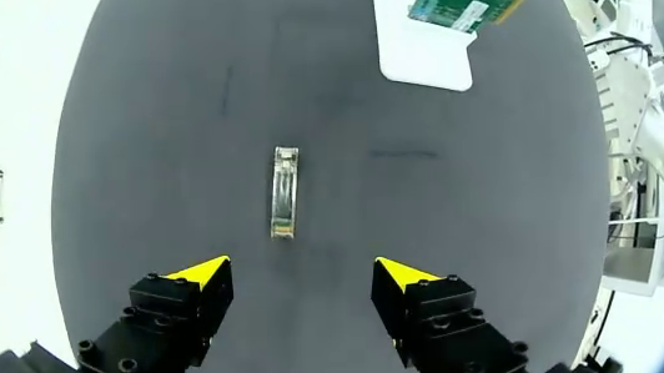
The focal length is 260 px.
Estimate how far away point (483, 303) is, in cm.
16.0
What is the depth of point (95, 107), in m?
0.172
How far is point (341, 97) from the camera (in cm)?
17.8
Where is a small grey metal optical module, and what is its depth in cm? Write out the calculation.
Location: (285, 191)
Edge pixels: (282, 238), (286, 148)
Size in pixels = sqrt((286 - 282)^2 + (238 - 148)^2) = 90 px
Physical size: about 5.7 cm
Distance from the camera = focal length * physical size / size in pixels = 260 * 5.7 / 90 = 16.5 cm
